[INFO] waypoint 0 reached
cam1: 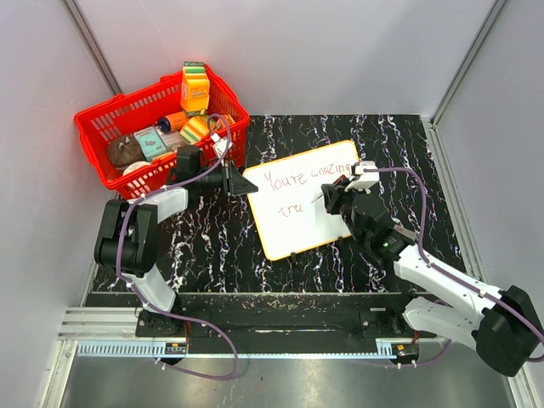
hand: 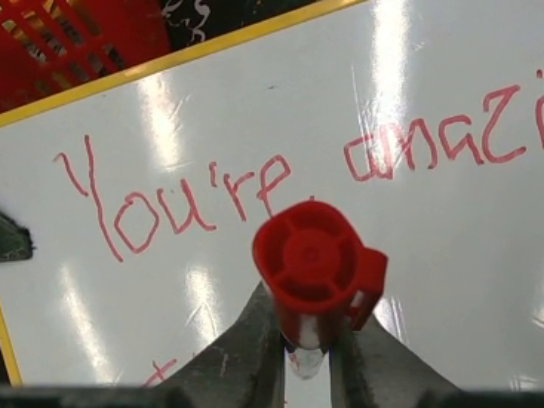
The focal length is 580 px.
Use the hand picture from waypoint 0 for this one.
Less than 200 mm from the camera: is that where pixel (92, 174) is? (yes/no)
No.
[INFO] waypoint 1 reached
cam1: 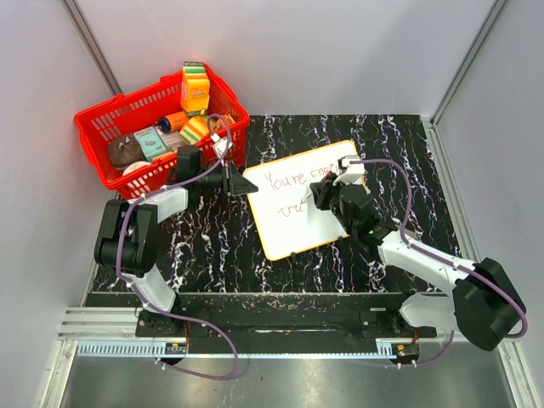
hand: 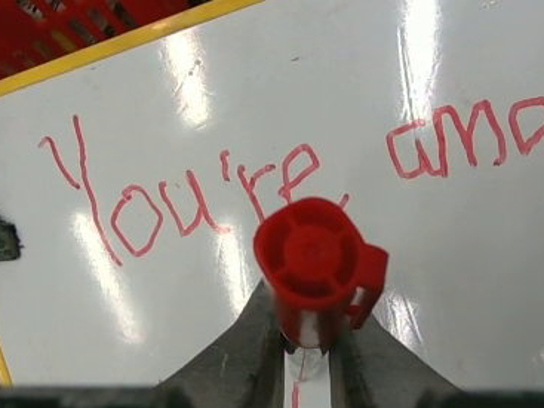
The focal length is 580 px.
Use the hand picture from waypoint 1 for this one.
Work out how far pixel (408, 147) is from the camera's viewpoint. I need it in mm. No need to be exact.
Approx. 193 mm.
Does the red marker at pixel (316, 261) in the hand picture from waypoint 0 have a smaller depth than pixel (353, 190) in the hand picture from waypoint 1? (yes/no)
Yes.
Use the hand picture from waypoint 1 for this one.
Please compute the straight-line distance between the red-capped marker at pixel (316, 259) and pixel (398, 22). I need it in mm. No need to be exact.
Approx. 139 mm.
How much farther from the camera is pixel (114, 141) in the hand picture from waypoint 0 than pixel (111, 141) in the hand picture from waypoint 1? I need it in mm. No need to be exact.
46 mm.
